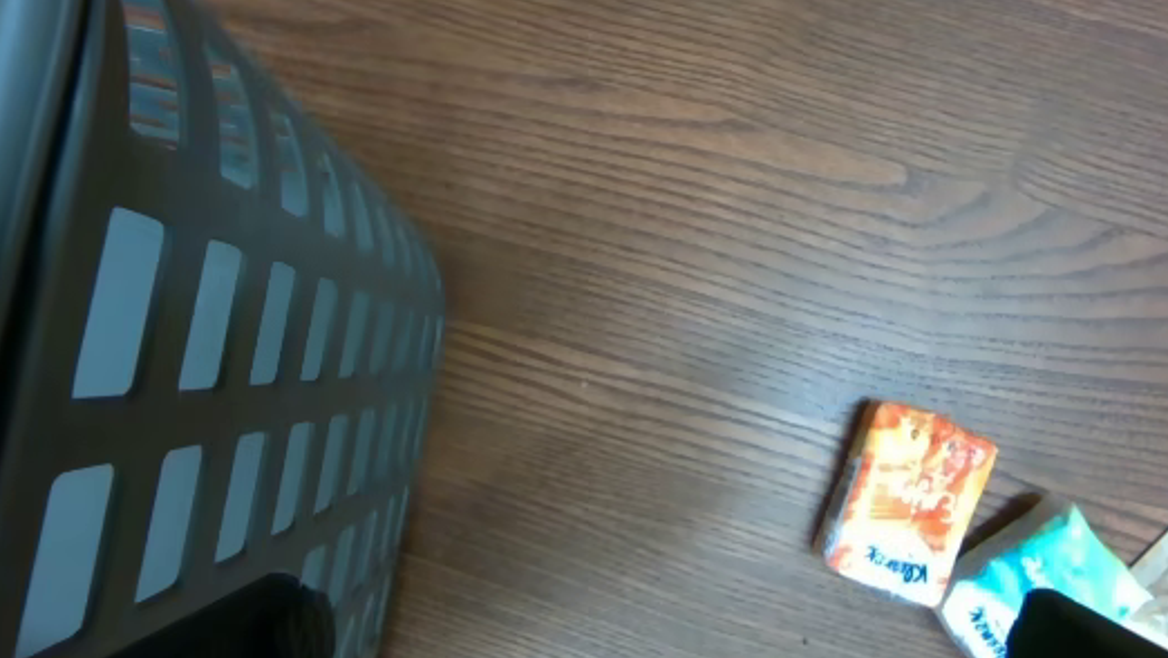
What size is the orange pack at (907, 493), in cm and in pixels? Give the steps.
True size ≈ 7.5 cm
Edge pixels: (872, 584), (937, 417)
Size in the image = √((937 - 872)² + (584 - 417)²) = 179 px
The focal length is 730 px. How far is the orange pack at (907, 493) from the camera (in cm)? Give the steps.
Distance = focal length · true size / size in the image = 730 · 7.5 / 179 = 30.6 cm
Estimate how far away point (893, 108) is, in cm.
33.4
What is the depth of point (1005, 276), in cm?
33.1
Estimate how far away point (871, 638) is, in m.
0.331
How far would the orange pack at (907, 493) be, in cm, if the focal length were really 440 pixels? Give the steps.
Distance = focal length · true size / size in the image = 440 · 7.5 / 179 = 18.4 cm
